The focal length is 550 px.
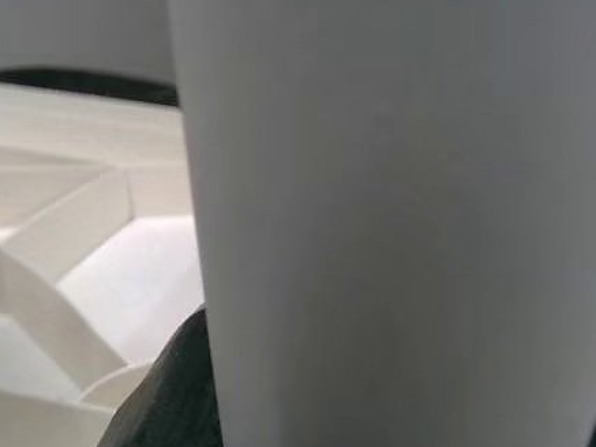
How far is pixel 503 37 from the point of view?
1.65 inches

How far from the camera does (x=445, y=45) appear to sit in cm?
4.3

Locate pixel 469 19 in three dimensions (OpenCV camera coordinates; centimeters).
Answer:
(1.3, -1.5, 4.2)

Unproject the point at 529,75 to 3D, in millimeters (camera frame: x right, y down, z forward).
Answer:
(18, -12, 43)

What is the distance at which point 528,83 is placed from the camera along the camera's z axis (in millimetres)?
43

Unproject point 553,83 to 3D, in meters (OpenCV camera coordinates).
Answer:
(0.020, -0.011, 0.043)

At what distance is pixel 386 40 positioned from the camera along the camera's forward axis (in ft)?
0.142

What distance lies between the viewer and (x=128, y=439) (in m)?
0.059

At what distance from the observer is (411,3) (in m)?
0.042

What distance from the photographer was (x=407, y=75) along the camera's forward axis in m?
0.044

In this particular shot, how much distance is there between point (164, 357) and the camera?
0.227ft

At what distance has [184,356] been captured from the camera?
0.067 m
